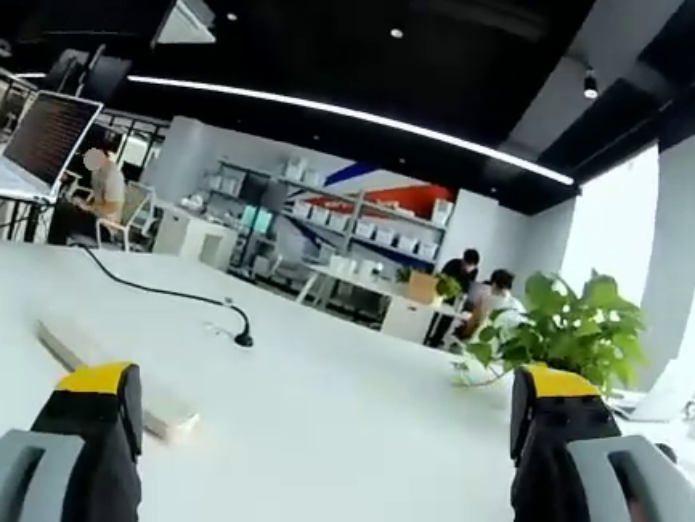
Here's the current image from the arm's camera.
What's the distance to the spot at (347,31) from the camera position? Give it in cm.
260.1 centimetres

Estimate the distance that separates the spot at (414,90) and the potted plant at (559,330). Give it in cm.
342.7 centimetres

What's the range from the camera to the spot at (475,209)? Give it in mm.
5067 millimetres

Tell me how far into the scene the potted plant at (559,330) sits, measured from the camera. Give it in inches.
23.6 inches

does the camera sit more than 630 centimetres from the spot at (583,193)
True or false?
false

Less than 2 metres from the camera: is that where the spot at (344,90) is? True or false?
false

